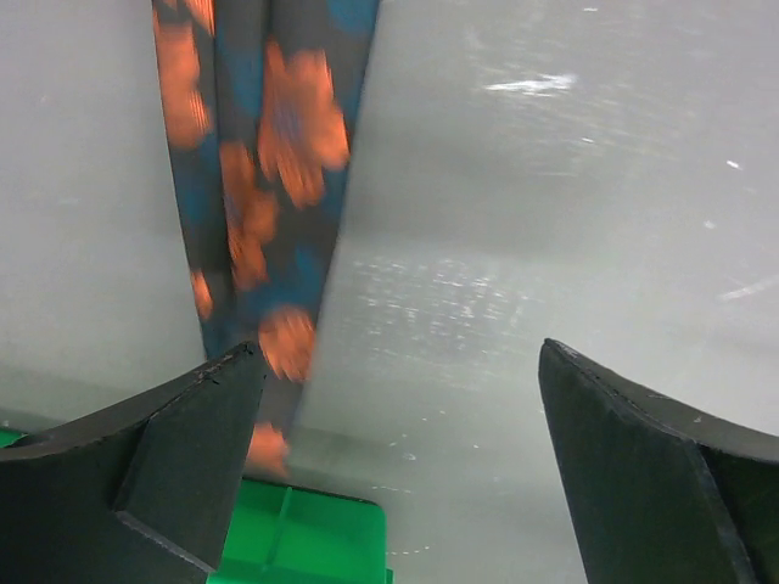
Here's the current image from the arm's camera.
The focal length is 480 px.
> If this photo were printed and then turned round through a half circle, which side would the fabric near (261, 76) be on, right or left?
Right
> Does the part of the fabric near (261, 76) lie within pixel columns width / 2 to width?
No
